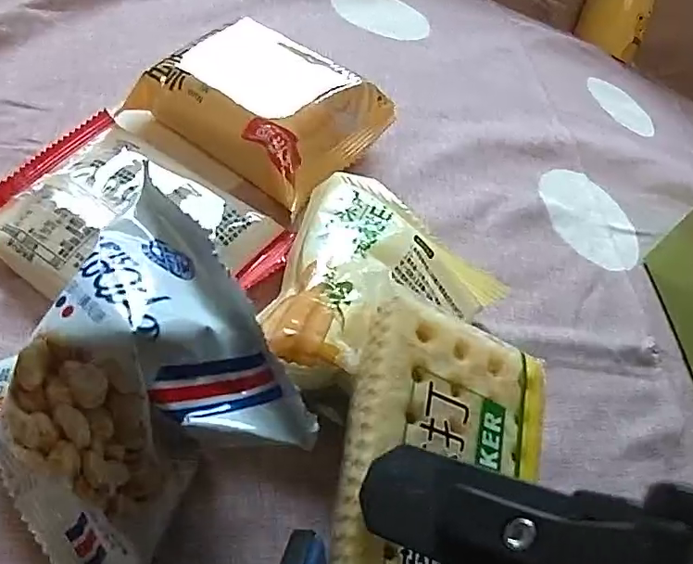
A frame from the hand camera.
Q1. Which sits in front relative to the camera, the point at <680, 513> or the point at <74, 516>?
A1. The nearer one is the point at <680, 513>.

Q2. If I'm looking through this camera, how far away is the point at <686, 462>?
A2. Roughly 7.6 inches from the viewpoint.

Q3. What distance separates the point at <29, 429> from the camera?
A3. Roughly 3.9 inches from the viewpoint.

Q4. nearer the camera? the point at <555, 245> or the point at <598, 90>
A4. It looks like the point at <555, 245> is nearer.

